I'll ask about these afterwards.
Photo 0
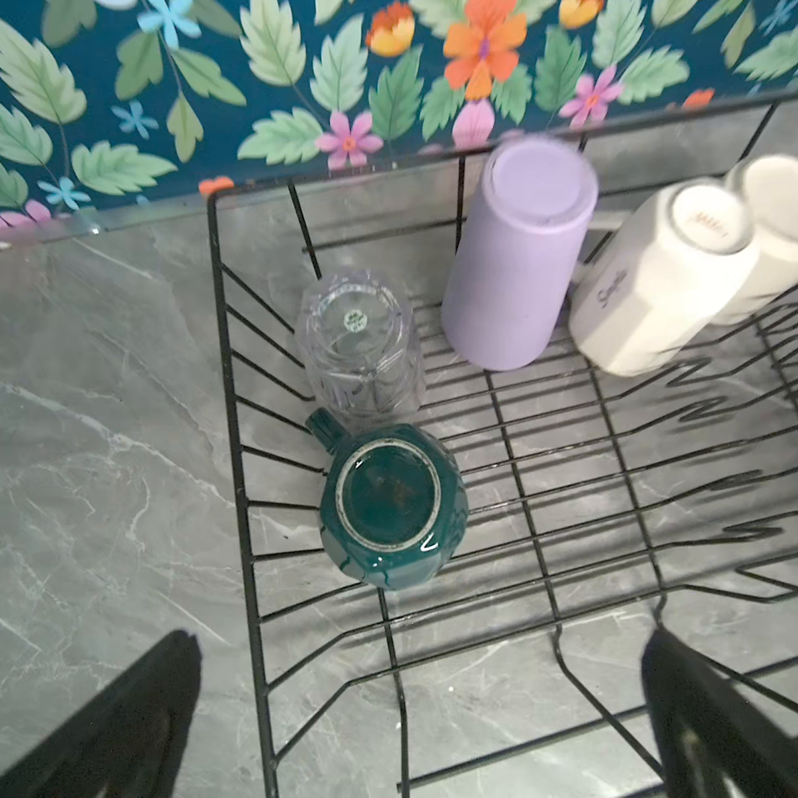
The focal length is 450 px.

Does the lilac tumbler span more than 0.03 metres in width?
Yes
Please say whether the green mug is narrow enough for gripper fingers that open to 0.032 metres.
No
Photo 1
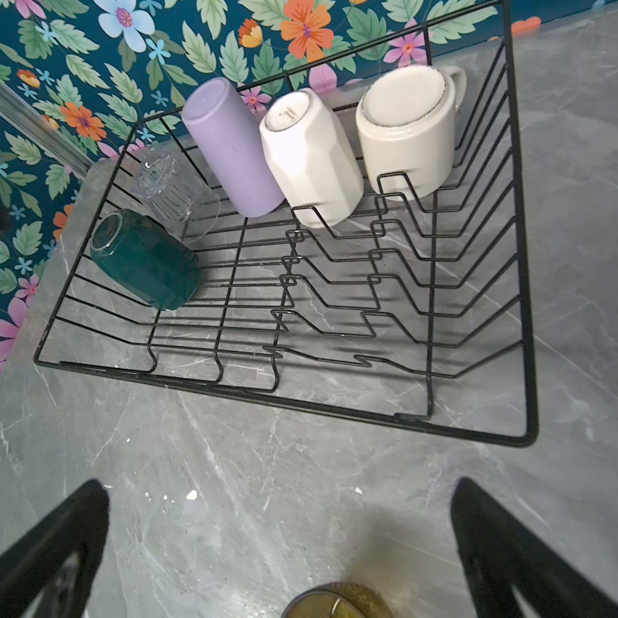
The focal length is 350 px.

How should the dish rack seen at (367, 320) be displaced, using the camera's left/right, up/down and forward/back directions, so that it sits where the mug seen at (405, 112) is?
Right by 0.014 metres, up by 0.165 metres, back by 0.060 metres
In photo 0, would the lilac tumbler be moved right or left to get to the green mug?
Left
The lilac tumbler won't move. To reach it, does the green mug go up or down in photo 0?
Up
